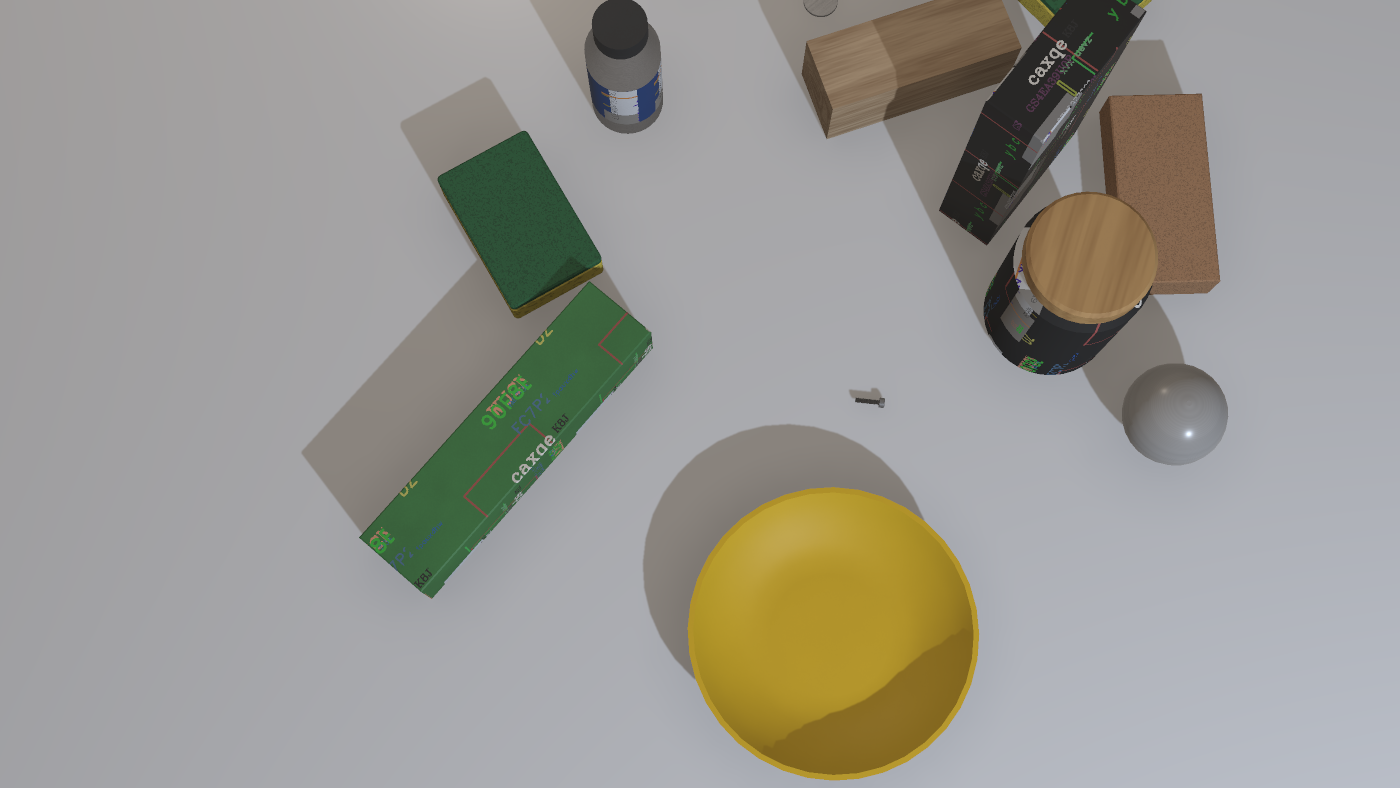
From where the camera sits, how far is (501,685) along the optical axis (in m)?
0.928

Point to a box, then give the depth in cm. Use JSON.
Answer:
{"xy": [508, 440], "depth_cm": 92.0}

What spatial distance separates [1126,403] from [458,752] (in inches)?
16.29

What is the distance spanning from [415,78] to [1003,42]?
0.346 m

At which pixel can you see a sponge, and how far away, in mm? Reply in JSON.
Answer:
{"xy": [521, 224], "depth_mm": 959}

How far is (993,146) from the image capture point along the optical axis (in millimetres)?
864

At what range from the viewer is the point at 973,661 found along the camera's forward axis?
90.3cm

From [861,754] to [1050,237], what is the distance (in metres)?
0.291

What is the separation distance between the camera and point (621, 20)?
2.955 feet

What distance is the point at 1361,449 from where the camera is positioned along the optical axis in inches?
37.71

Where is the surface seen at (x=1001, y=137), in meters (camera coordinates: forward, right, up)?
(0.849, 0.152, 0.129)

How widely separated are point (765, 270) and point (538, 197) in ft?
0.452

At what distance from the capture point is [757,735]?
2.962ft

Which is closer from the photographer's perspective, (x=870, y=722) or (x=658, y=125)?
(x=870, y=722)

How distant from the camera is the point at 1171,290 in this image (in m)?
0.969

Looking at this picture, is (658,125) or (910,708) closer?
(910,708)

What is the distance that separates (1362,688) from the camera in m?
0.928

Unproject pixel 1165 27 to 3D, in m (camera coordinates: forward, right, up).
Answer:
(1.014, 0.280, 0.221)

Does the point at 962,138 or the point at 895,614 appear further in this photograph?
the point at 962,138
